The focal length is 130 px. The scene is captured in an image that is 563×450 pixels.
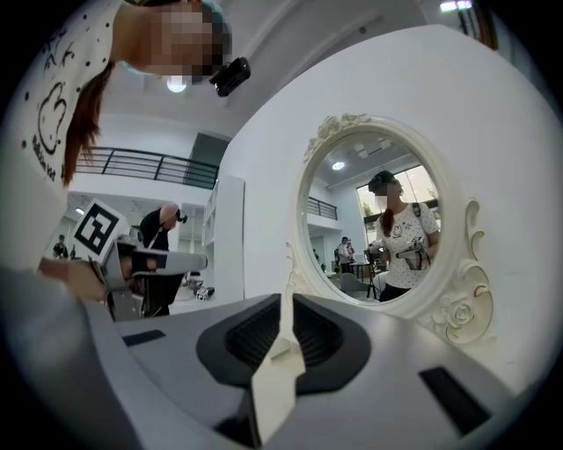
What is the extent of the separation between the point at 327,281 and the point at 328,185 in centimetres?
35.6

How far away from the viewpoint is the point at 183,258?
155 mm

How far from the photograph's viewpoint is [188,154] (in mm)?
3052

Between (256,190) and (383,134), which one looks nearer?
(383,134)

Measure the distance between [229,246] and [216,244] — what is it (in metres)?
0.10

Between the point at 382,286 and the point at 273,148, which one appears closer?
the point at 382,286

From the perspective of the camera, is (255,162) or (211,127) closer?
(255,162)

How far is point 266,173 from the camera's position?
88.6cm

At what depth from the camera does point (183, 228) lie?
2.63 metres

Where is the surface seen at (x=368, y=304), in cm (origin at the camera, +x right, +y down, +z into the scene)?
(24.1, 22.3, 30.6)

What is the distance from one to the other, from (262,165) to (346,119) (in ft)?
2.37

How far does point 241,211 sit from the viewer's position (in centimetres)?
119.9

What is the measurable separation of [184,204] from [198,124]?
2848mm

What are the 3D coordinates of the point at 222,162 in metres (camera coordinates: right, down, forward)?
(-1.548, -1.623, 3.009)

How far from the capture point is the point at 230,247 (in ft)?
3.50

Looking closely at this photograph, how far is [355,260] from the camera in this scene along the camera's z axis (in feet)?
1.24

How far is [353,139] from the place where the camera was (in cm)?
39.5
